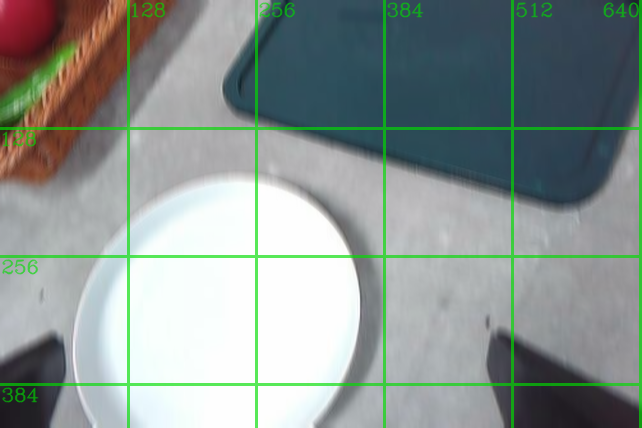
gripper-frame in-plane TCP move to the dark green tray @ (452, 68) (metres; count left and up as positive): [-0.118, +0.023]
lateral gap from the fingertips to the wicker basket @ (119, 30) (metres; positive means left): +0.123
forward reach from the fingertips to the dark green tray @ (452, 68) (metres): 0.293
